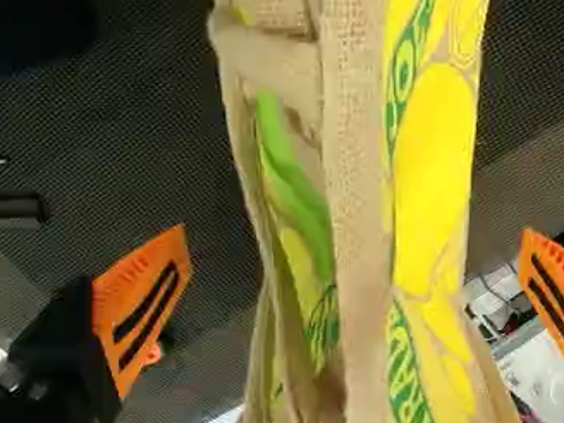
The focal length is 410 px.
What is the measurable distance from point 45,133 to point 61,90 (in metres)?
0.050

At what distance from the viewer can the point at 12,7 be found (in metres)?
0.296

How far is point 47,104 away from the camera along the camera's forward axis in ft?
1.396

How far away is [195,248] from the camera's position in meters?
0.476

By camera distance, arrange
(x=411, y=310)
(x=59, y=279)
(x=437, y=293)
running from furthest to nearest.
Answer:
(x=59, y=279)
(x=437, y=293)
(x=411, y=310)

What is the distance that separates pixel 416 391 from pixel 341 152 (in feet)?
0.609

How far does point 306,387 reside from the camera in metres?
0.183

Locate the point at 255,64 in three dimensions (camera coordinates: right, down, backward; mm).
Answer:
(-7, -39, -108)

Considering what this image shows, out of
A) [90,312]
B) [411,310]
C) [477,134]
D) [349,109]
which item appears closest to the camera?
[349,109]

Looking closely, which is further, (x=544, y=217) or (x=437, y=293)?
(x=544, y=217)

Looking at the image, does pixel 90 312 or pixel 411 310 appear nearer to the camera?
pixel 90 312

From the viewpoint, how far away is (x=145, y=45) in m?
0.384

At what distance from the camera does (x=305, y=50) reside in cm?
9.4

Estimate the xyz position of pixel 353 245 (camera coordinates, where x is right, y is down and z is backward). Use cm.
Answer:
(2.1, 0.9, -11.7)

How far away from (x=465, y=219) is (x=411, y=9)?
25.8 centimetres

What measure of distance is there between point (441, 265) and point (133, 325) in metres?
0.254

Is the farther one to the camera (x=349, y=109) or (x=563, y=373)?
(x=563, y=373)

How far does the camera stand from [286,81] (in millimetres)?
101

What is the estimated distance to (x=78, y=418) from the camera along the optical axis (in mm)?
122

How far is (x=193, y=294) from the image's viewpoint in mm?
511

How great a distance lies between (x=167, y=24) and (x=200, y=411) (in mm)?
490

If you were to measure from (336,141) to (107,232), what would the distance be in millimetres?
432

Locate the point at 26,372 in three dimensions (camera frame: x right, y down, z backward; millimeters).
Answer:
(-63, 39, -121)
